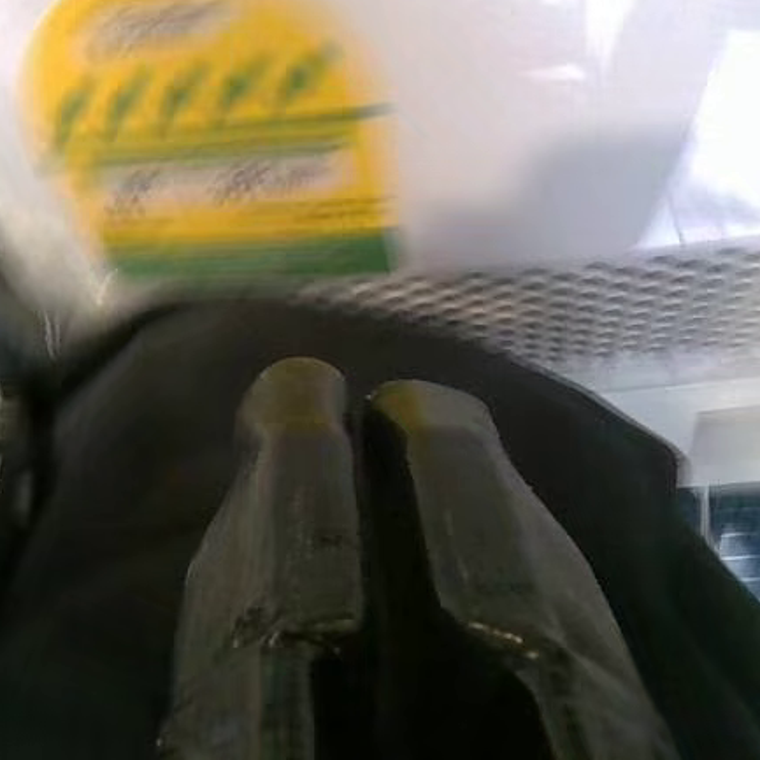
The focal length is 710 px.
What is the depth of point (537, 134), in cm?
13.5
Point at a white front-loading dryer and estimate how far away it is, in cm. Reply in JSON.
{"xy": [567, 60], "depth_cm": 12.6}
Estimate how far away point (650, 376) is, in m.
0.194
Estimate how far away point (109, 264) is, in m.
0.175
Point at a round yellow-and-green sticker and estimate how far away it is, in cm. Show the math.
Position in the image: (215, 113)
Edges: (31, 116), (385, 109)
Apparent span = sqrt((385 - 31)^2 + (116 - 109)^2) = 354 px
Real span: about 7.4 cm
Distance from the camera = focal length * real span / apparent span = 710 * 7.4 / 354 = 14.8 cm
